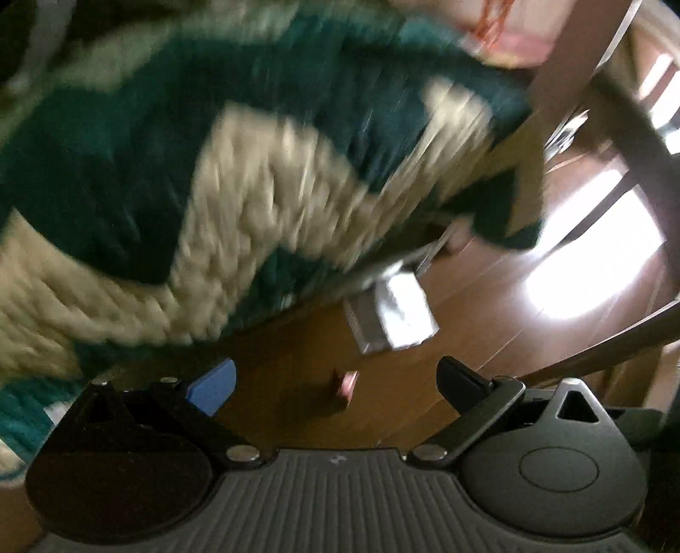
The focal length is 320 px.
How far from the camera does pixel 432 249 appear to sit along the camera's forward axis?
49.5 cm

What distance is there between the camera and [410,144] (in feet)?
0.625

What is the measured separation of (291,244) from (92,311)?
0.132 metres

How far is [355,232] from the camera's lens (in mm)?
240

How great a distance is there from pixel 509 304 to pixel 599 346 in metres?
0.257

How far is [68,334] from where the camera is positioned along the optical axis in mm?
132

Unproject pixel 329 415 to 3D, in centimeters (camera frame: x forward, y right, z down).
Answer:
(44.4, -1.0, 19.9)

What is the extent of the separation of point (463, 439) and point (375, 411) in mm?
425

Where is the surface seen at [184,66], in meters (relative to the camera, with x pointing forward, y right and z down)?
(0.184, -0.117, -0.166)

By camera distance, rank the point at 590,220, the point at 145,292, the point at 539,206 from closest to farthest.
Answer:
the point at 145,292
the point at 539,206
the point at 590,220

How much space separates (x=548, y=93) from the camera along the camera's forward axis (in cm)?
27.4

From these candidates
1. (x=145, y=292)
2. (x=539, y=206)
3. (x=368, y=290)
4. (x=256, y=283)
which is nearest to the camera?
(x=145, y=292)

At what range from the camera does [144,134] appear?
0.145m

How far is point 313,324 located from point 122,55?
457 mm

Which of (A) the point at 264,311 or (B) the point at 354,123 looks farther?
(A) the point at 264,311

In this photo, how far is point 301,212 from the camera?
185 mm

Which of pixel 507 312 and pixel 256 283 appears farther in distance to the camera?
pixel 507 312

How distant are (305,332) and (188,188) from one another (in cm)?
37.9

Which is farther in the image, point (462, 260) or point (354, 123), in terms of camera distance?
point (462, 260)

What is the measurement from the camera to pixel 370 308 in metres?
0.519

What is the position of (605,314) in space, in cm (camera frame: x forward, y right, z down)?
(58.8, 68.4, 8.5)

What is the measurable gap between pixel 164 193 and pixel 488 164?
298mm

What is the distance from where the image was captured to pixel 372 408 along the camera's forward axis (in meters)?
0.456
